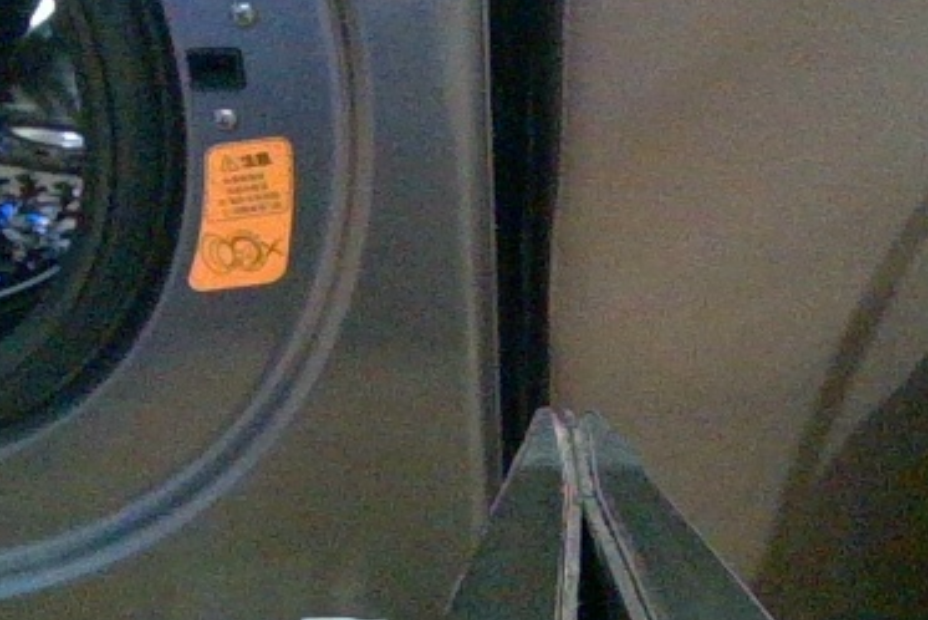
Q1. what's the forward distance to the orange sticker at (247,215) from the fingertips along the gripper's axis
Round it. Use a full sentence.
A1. Looking down the gripper's axis, the fingertips are behind the orange sticker at (247,215) by 23 cm.

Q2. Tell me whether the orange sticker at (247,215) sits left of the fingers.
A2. Yes.

